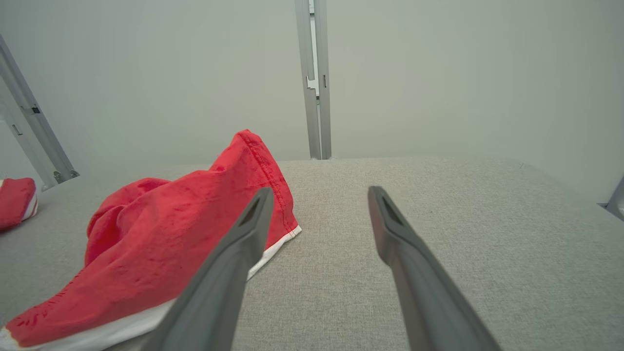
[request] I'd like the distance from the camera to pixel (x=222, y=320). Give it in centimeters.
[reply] Roughly 6.0cm.
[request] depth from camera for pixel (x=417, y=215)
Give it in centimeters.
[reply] Roughly 32.1cm.
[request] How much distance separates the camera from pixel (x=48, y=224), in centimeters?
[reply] Roughly 37.1cm.
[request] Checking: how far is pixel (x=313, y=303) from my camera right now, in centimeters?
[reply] Roughly 22.6cm.
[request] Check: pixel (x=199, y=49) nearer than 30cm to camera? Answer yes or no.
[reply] No.
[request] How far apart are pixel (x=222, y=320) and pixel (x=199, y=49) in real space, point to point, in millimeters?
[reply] Roughly 820mm.
